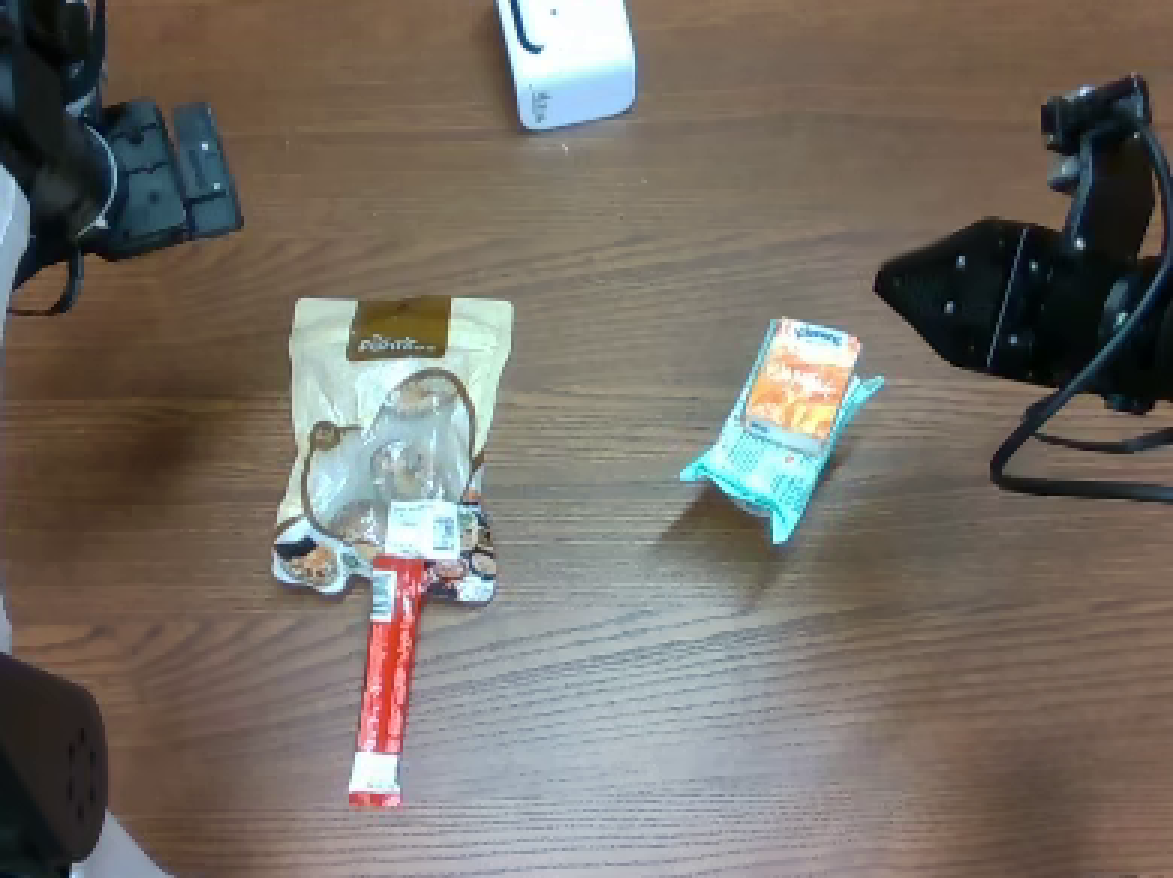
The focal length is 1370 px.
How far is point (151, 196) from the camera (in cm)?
66.5
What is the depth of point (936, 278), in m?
0.68
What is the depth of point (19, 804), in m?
0.44
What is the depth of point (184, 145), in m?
0.69
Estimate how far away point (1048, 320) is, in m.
0.59
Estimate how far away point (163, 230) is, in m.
0.67
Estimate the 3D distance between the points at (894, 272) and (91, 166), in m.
0.38
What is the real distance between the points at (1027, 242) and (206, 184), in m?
0.39
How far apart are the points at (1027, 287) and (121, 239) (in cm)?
42.0
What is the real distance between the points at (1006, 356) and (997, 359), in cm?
0.6
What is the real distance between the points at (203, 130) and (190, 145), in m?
0.01
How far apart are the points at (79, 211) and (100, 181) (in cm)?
1.7
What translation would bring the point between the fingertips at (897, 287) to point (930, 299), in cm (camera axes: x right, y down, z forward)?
1.6, 0.6, -0.3
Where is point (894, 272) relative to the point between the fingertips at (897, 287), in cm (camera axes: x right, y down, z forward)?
-0.5, -0.6, -1.6
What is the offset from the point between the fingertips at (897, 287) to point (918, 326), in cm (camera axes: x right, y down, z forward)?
0.1, 2.2, -3.7
